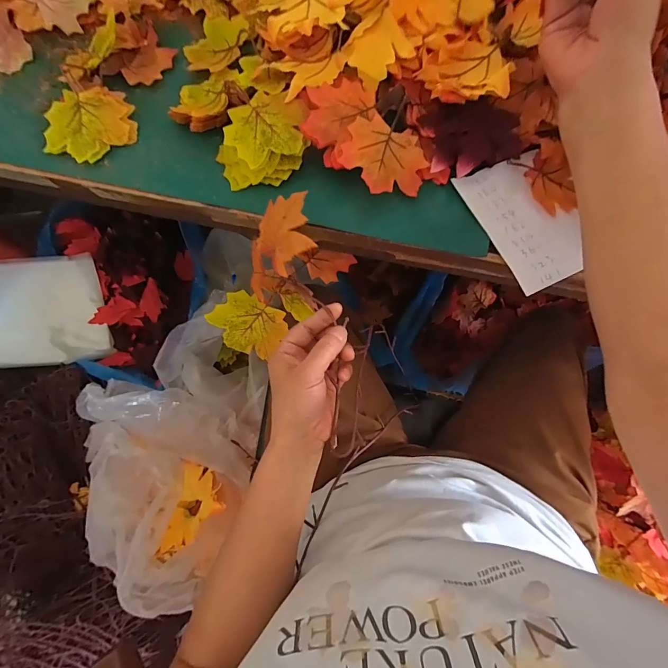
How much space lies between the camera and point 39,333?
0.863 meters

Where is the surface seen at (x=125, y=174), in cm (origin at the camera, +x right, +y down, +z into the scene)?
(-23.2, -17.8, 40.1)

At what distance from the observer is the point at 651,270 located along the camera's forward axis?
0.264m

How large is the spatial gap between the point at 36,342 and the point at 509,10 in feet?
3.592

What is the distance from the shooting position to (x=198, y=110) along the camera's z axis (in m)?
0.388

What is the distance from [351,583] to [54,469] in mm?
841

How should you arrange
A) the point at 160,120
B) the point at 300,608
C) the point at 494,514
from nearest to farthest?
the point at 300,608 → the point at 494,514 → the point at 160,120

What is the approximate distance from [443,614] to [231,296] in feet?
1.201

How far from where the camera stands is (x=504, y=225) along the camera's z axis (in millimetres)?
366

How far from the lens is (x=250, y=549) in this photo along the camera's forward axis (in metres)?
0.305

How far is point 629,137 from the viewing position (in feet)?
0.838

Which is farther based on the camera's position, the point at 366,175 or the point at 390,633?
the point at 366,175

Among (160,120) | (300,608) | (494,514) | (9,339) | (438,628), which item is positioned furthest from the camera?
(9,339)

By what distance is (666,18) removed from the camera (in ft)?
0.953

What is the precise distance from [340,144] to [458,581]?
1.287 ft

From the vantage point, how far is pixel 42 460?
786 millimetres

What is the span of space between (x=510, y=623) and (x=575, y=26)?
0.430 meters

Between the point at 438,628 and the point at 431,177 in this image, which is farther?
the point at 431,177

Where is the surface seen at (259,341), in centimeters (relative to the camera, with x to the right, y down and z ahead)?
(-8.9, 0.9, 42.9)

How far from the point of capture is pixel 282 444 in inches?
12.23

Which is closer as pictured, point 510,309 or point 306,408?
point 306,408

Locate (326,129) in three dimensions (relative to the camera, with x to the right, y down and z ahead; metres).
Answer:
(-0.008, -0.209, 0.368)

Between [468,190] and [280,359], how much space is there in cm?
26.0
